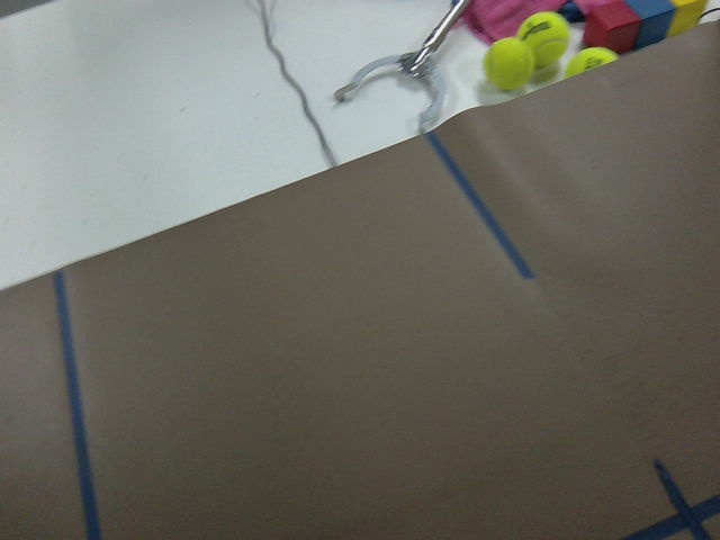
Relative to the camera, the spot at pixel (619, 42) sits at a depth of 62 cm.
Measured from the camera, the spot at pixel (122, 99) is 68 cm away.
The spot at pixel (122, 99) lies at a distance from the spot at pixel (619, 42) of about 62 cm.
